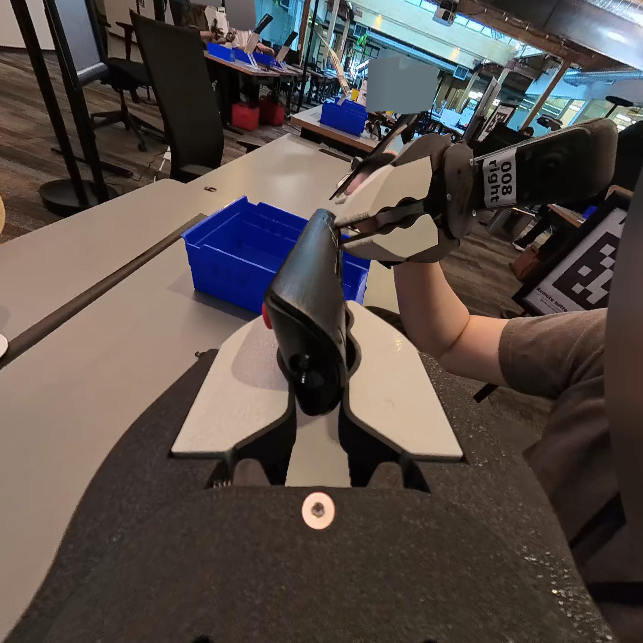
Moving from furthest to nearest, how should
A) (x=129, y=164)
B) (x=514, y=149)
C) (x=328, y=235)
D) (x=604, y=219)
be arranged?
(x=129, y=164)
(x=604, y=219)
(x=514, y=149)
(x=328, y=235)

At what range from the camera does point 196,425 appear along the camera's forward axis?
2.68 inches

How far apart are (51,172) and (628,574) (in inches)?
114.59

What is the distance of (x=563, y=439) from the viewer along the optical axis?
31.7cm

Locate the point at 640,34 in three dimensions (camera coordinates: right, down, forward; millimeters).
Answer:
(4649, -4176, 3927)

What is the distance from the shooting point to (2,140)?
1936mm

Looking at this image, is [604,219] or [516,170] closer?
[516,170]

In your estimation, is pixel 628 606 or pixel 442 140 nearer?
pixel 442 140

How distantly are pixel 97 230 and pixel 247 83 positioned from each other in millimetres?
4644

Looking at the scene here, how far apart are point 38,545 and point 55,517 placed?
1.8 centimetres

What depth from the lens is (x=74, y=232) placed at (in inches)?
18.65

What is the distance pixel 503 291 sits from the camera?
2.594 m

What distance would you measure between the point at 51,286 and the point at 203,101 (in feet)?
4.168

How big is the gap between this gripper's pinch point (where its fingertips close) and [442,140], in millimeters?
168

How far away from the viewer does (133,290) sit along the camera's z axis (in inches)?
16.59

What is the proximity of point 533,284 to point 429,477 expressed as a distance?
88.4 centimetres

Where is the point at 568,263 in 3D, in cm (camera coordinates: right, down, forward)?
(60.5, -14.2, 66.1)

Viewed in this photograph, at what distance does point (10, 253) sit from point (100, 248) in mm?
106

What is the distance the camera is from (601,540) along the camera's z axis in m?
0.265

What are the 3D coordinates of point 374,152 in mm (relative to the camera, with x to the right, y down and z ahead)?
(187, -600, 956)

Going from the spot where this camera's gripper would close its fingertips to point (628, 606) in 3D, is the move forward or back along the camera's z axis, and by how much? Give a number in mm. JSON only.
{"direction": "forward", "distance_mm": 87}

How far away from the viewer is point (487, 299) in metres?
2.378

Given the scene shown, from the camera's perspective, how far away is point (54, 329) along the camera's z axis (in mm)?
341

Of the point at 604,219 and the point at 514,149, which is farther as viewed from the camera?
the point at 604,219

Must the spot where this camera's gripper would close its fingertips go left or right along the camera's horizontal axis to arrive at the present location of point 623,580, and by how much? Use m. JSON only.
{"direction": "right", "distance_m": 0.271}

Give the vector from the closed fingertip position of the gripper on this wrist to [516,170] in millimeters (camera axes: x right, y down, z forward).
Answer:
(147, -106, 58)

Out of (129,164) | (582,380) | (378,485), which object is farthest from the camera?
(129,164)
